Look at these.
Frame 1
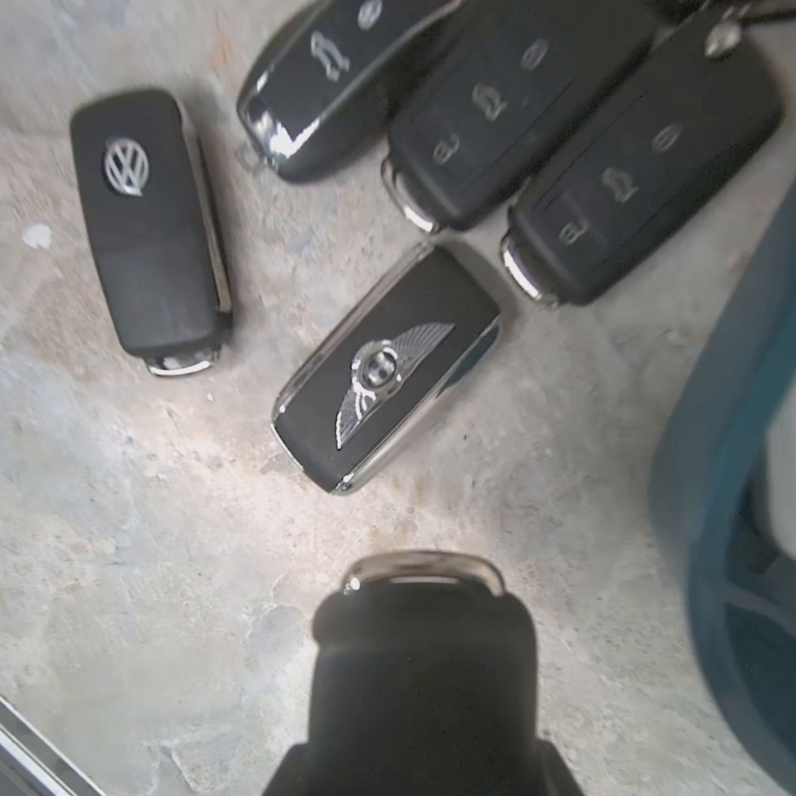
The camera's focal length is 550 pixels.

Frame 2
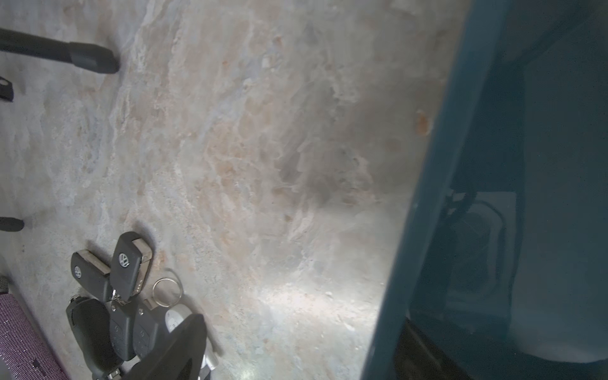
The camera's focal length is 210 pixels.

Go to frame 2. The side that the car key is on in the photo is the left.
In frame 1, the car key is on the left.
